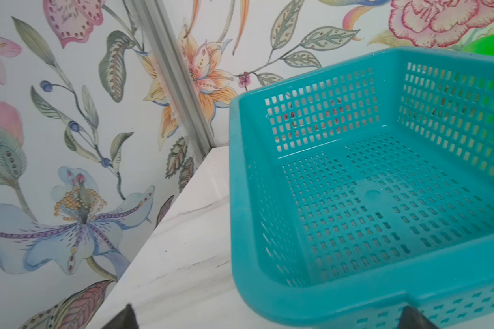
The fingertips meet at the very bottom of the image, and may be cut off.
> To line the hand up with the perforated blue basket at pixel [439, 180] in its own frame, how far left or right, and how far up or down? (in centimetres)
right 18.5, down 4.8
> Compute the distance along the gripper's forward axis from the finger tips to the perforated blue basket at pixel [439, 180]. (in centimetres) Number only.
19.0
